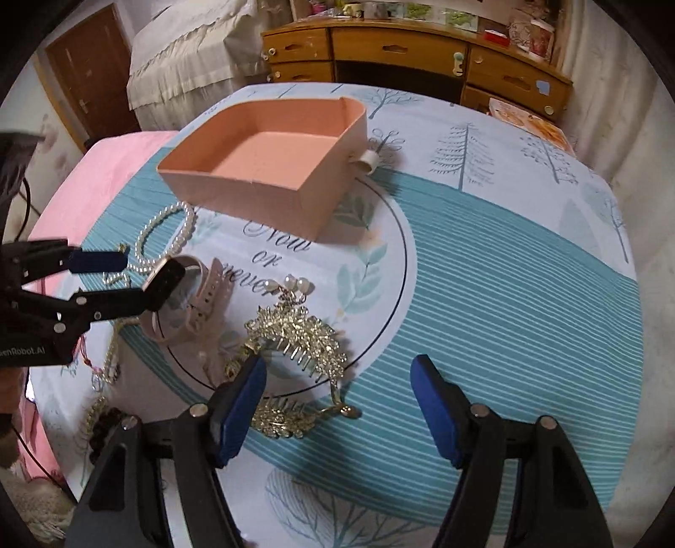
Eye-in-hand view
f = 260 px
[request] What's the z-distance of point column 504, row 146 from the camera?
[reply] 21 centimetres
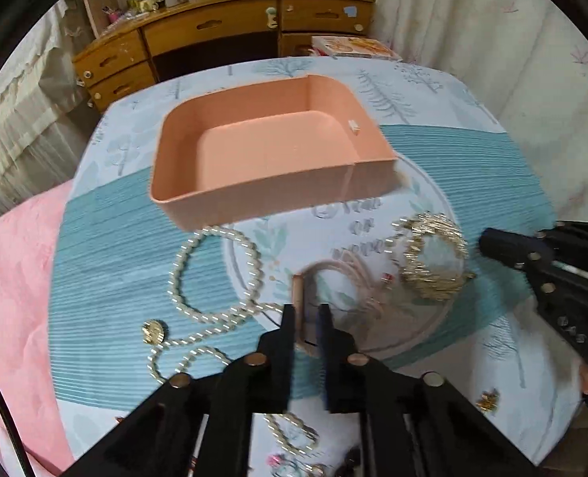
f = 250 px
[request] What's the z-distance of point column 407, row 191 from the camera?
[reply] 20 centimetres
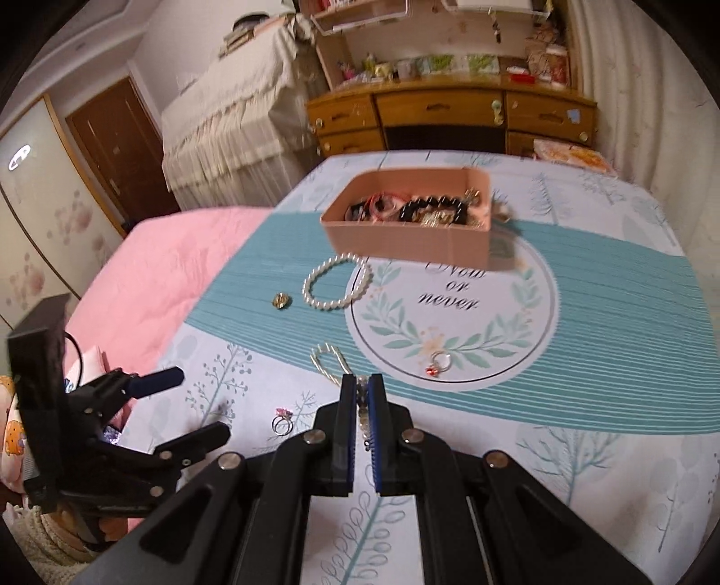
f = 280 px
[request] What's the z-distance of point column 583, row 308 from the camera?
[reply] 19 centimetres
